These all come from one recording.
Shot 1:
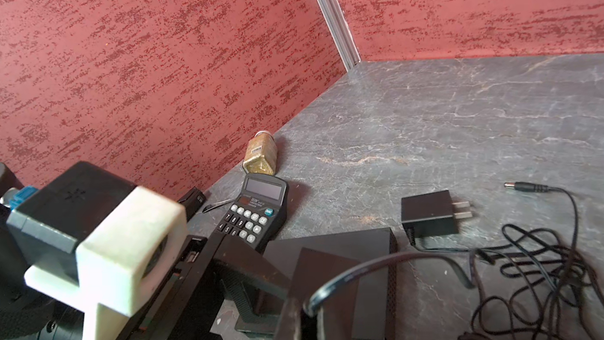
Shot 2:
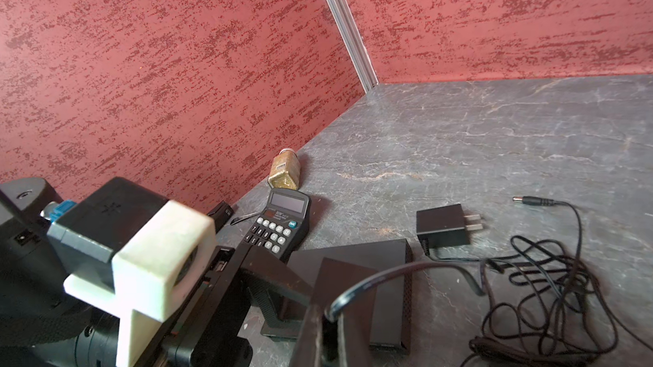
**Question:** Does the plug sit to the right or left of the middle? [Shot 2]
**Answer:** Right.

